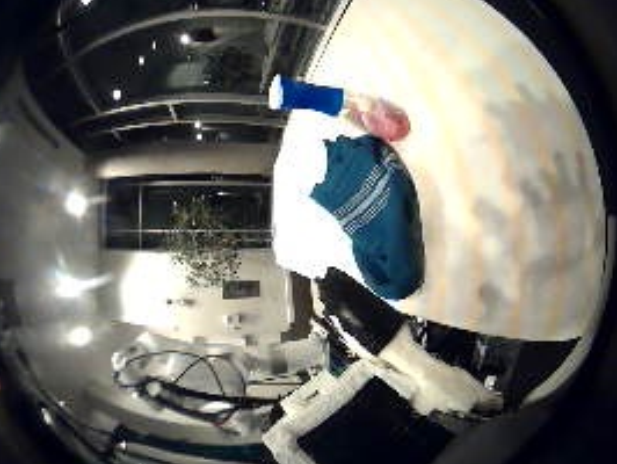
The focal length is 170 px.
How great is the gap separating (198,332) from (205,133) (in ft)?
13.40

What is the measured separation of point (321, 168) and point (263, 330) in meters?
3.48

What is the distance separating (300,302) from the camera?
3.18 metres

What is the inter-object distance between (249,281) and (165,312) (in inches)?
69.84

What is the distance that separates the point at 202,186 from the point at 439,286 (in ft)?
13.06

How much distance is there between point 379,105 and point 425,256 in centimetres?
26.9

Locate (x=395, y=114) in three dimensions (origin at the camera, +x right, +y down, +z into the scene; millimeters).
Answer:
(158, -202, 252)

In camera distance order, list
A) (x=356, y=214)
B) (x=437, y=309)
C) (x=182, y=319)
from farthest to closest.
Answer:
(x=182, y=319), (x=356, y=214), (x=437, y=309)

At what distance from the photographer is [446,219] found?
9.05 inches

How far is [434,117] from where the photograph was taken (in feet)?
0.71

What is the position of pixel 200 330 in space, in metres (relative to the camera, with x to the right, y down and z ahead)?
(-1.992, 1.922, 2.731)

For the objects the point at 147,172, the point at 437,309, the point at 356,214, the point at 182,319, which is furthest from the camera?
the point at 182,319

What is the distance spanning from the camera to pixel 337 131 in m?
0.52

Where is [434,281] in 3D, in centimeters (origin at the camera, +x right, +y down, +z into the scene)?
(20.8, 8.5, 24.9)

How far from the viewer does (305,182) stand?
83.3cm

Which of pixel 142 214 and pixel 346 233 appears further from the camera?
pixel 142 214

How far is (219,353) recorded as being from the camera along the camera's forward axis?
39.0cm

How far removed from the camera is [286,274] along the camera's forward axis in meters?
3.49

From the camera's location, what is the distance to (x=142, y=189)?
106.92 inches

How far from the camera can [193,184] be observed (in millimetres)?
3061

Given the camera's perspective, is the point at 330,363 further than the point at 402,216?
Yes

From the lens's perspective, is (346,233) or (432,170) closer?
(432,170)

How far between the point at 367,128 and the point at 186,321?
3856 millimetres
